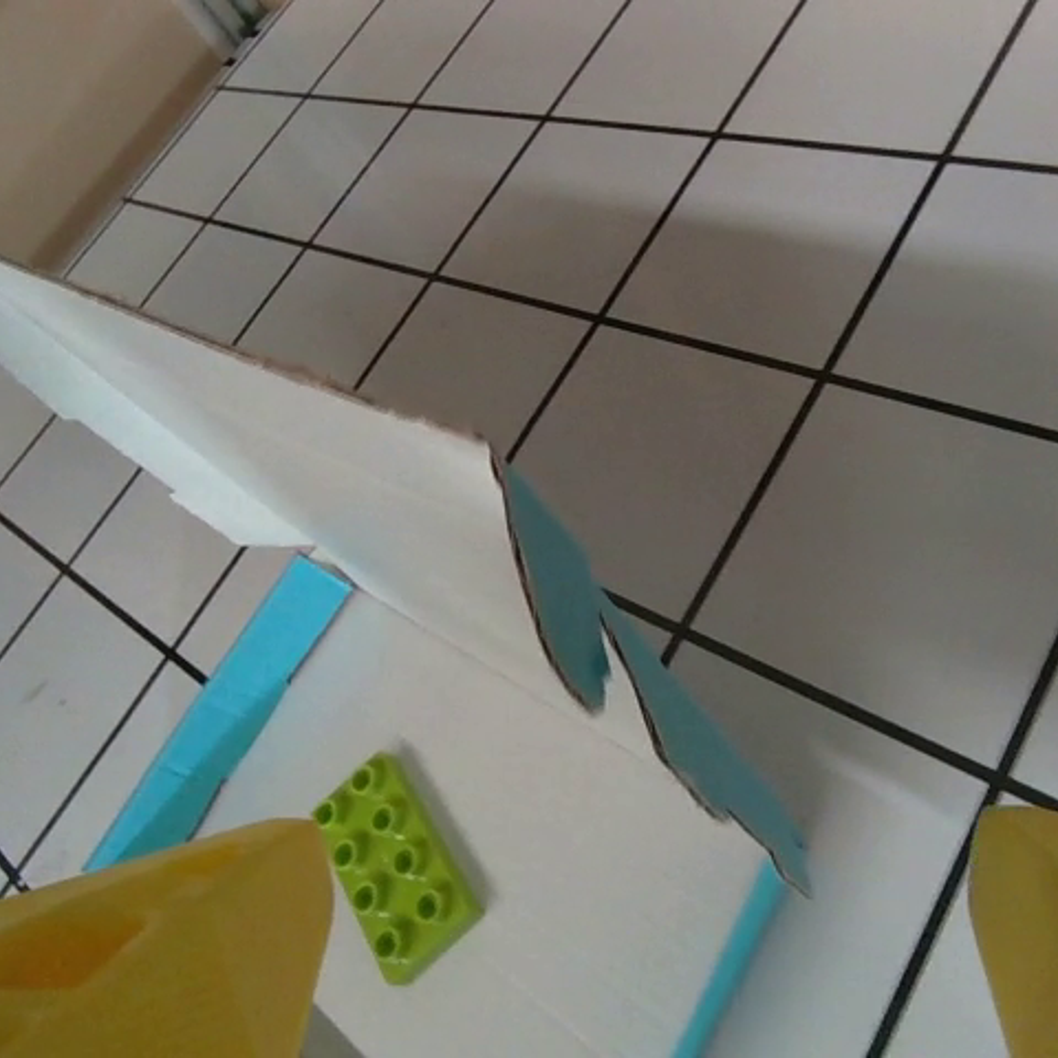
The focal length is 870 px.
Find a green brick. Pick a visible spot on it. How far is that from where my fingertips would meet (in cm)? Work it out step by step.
Where the fingertips would meet: at (644, 859), depth ≈ 9.3 cm
Green brick: at (408, 891), depth ≈ 25.9 cm
Ahead = object depth − fingertip depth = 25.9 − 9.3 = 16.6 cm
Right of the fingertips ≈ -6.7 cm
Down from the fingertips ≈ 7.1 cm
Straight-line distance = √(ahead² + right² + down²) = √(16.6² + (-6.7)² + 7.1²) = 19.3 cm
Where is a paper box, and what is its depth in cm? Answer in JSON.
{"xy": [633, 854], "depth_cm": 24.8}
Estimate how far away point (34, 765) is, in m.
0.36
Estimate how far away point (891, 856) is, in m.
0.22
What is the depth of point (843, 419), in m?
0.28
